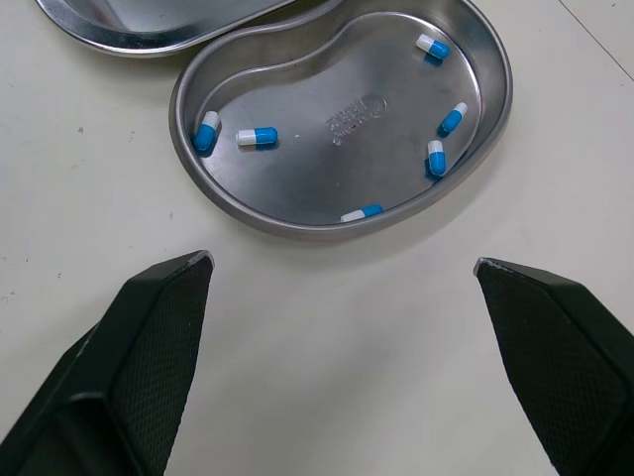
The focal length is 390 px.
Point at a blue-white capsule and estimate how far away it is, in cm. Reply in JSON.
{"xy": [437, 49], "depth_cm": 21.4}
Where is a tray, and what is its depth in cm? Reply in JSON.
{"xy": [331, 64], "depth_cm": 20.6}
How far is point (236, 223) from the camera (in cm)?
17.4
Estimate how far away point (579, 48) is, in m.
0.242
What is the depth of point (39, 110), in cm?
17.4
